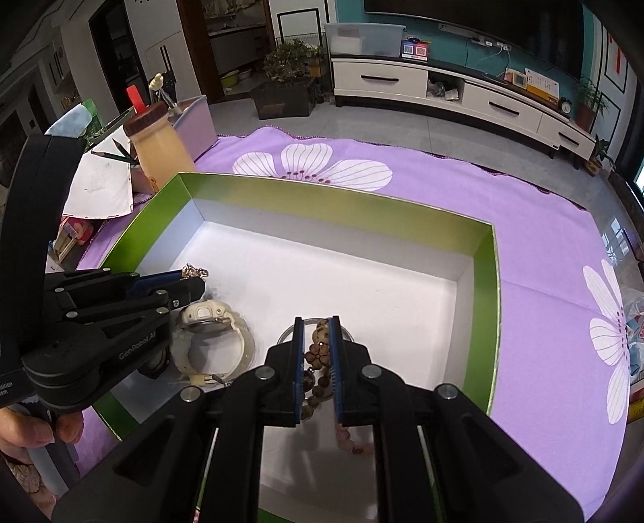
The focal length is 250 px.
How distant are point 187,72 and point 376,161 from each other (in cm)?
263.7

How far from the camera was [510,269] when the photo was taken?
0.19 m

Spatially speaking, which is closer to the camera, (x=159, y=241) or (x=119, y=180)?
(x=159, y=241)

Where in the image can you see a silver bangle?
(287, 333)

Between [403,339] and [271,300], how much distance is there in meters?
0.11

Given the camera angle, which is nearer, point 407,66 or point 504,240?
point 504,240

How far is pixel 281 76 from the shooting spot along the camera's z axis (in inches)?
55.33

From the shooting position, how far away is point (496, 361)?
3.39 inches

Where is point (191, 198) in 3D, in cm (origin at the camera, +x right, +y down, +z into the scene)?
(-13.5, -6.8, 23.5)

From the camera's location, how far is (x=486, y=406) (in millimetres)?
77

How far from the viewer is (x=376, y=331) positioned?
0.579ft

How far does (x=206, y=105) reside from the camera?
0.34 meters

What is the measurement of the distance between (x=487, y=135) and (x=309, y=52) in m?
1.35

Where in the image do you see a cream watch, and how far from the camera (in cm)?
(205, 318), 15.4 cm

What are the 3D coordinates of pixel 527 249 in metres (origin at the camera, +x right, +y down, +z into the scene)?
(0.232, -0.013, 0.202)

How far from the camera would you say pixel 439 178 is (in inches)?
10.86

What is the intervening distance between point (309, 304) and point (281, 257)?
5.4cm

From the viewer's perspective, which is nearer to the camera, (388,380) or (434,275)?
(388,380)

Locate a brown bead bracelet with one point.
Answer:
(318, 356)

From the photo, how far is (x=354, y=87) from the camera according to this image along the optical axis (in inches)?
51.75
